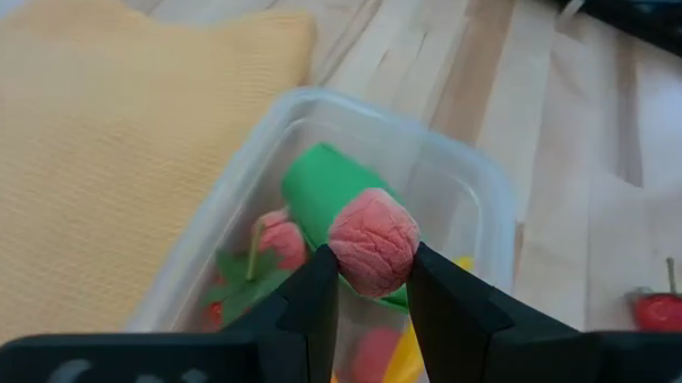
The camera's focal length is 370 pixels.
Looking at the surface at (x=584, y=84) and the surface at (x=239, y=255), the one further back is the surface at (x=584, y=84).
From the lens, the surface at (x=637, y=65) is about 0.36m away.
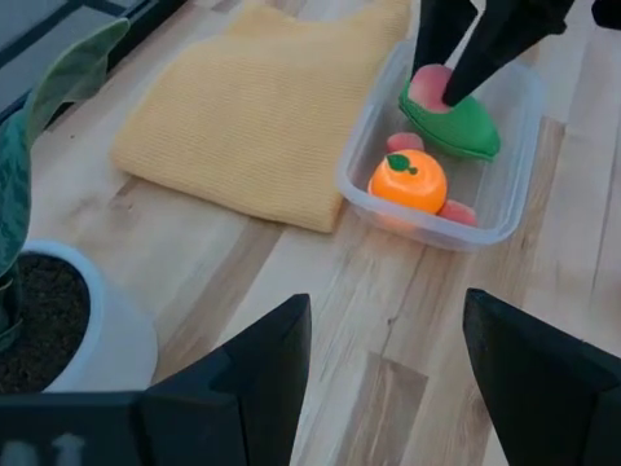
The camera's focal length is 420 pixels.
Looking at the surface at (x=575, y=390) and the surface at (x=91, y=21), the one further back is the surface at (x=91, y=21).
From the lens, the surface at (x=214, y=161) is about 0.32m away.
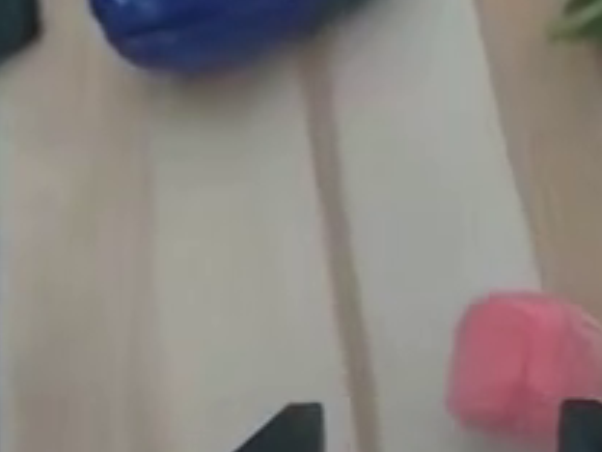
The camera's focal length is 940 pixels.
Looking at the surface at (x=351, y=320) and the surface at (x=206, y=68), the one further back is the surface at (x=206, y=68).
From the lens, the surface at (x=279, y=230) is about 0.22m away.
